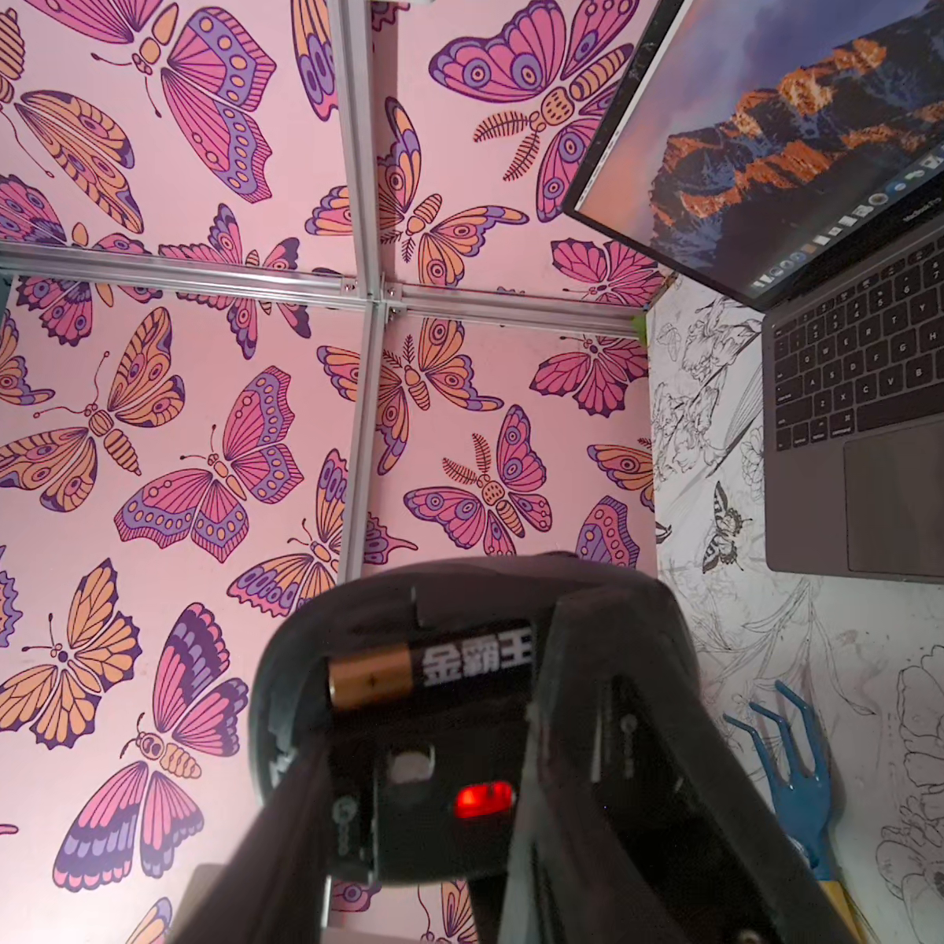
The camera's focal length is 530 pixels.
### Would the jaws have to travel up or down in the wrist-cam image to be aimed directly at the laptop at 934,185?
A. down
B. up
B. up

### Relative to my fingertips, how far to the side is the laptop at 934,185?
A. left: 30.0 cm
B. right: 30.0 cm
B. right: 30.0 cm

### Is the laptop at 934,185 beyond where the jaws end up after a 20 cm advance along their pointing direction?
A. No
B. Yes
B. Yes

